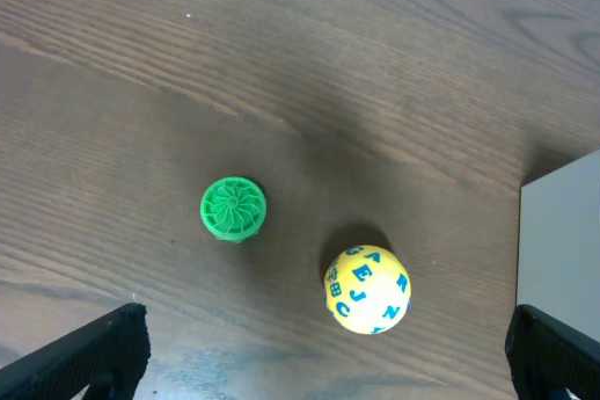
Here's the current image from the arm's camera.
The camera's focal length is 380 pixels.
The green round toy at pixel 233,201 lies at a distance from the ball at pixel 367,278 of about twelve centimetres.
Looking through the camera, the green round toy is about thirty centimetres away.
The real width of the ball is roughly six centimetres.
Width-wise, the green round toy comes in at five centimetres.
